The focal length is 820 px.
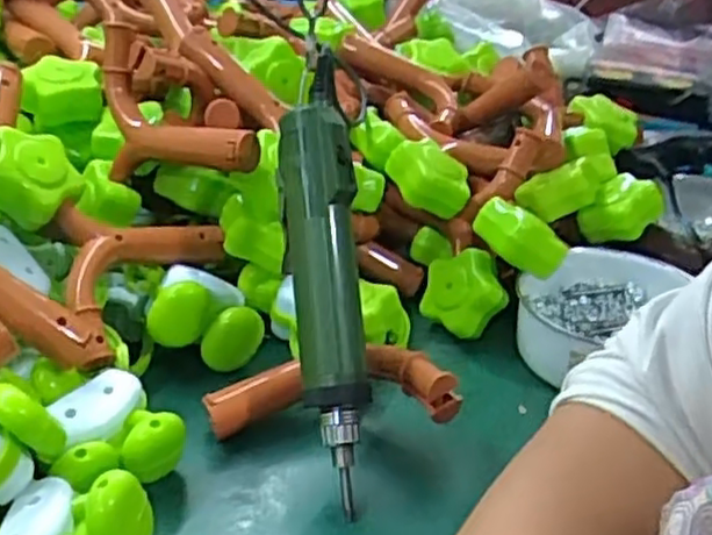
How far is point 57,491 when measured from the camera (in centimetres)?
44.2

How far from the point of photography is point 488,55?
80.5 centimetres

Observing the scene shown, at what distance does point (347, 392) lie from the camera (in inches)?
19.28

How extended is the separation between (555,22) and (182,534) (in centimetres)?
86.8

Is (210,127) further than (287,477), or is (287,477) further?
(210,127)

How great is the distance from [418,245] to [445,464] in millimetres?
218

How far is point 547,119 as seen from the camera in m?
0.733

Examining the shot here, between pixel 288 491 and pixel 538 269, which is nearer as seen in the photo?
pixel 288 491

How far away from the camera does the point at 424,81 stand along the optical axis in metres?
0.777

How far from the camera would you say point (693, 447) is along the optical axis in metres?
0.340

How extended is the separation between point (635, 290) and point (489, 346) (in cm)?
12.6

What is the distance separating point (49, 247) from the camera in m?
0.621

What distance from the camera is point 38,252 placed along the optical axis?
62.6 centimetres

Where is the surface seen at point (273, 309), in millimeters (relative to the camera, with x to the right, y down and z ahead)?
(-65, 33, 643)

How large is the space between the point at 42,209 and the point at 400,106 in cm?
35.4

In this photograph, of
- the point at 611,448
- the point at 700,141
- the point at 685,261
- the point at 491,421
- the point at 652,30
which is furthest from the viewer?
the point at 652,30

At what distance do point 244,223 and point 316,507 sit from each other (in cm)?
21.9

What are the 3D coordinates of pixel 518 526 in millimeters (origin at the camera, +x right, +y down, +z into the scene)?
(65, 104, 334)

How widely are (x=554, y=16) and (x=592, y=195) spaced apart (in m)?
0.529

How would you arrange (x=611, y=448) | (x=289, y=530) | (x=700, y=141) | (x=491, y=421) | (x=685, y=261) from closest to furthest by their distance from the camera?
(x=611, y=448) → (x=289, y=530) → (x=491, y=421) → (x=685, y=261) → (x=700, y=141)

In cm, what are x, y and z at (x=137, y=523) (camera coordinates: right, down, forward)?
(-11.7, 13.7, 43.9)

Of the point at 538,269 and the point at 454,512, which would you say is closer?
the point at 454,512

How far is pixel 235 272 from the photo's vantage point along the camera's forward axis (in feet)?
2.353
